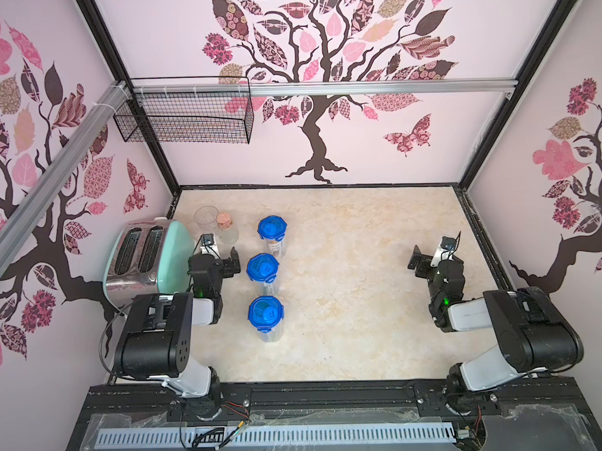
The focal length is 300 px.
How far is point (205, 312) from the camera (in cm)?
65.7
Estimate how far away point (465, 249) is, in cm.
104.9
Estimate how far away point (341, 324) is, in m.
0.885
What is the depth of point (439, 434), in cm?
71.3
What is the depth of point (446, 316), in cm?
70.5
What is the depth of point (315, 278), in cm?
97.6
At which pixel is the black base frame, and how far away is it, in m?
(407, 401), 0.764 m
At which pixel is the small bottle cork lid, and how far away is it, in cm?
(224, 220), 99.1 cm
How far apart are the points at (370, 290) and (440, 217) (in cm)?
42.0
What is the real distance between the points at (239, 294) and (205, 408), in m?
0.322
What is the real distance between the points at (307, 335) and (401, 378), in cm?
27.0
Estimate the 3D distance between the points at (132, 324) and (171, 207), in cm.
83.8
